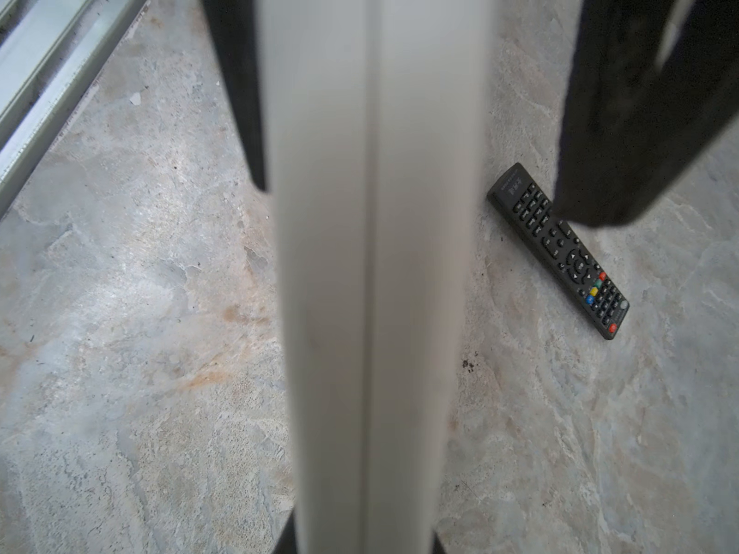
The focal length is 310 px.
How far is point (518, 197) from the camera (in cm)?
27.4
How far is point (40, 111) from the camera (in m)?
0.190
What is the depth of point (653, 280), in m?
0.346
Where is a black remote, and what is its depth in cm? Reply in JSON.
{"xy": [518, 199], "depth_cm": 27.4}
